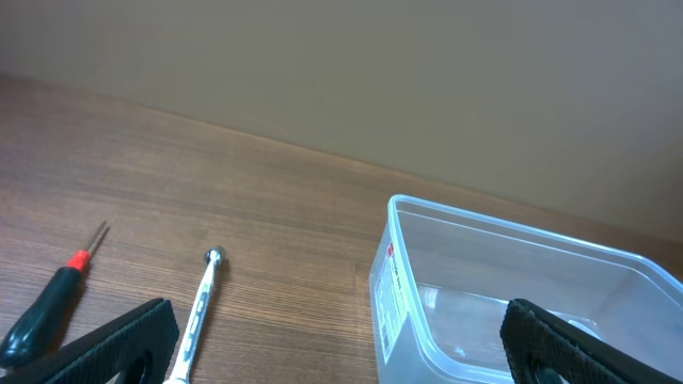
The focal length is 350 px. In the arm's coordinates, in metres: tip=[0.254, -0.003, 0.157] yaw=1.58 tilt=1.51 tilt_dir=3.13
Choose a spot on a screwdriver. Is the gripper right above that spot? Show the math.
Screwdriver: pixel (27, 340)
Where the gripper would land: below the picture
Offset right in the picture ~ -0.154 m
Offset up in the picture ~ 0.072 m
Picture right, in the arm's axes = (cos(yaw), sin(yaw)) = (cos(1.58), sin(1.58)) = (-0.009, 1.000)
Picture up, in the arm's axes = (-sin(yaw), cos(yaw)) = (-1.000, -0.009)
Move = offset right * picture right + offset up * picture up = -0.154 * (-0.009, 1.000) + 0.072 * (-1.000, -0.009) = (-0.071, -0.155) m
New position = tip + move = (0.254, -0.003) + (-0.071, -0.155) = (0.183, -0.158) m
Distance to move = sqrt((-0.071)**2 + (-0.155)**2) = 0.170 m
Lined up (within 0.02 m)? 0.170 >= 0.02, so no
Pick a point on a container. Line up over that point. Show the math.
Container: pixel (463, 260)
Where the gripper would land: below the picture
Offset right in the picture ~ 0.174 m
Offset up in the picture ~ 0.223 m
Picture right, in the arm's axes = (cos(yaw), sin(yaw)) = (cos(1.58), sin(1.58)) = (-0.009, 1.000)
Picture up, in the arm's axes = (-sin(yaw), cos(yaw)) = (-1.000, -0.009)
Move = offset right * picture right + offset up * picture up = 0.174 * (-0.009, 1.000) + 0.223 * (-1.000, -0.009) = (-0.225, 0.172) m
New position = tip + move = (0.254, -0.003) + (-0.225, 0.172) = (0.029, 0.169) m
Distance to move = sqrt((-0.225)**2 + 0.172**2) = 0.283 m
Lined up to begin with (within 0.02 m)? 0.283 >= 0.02, so no
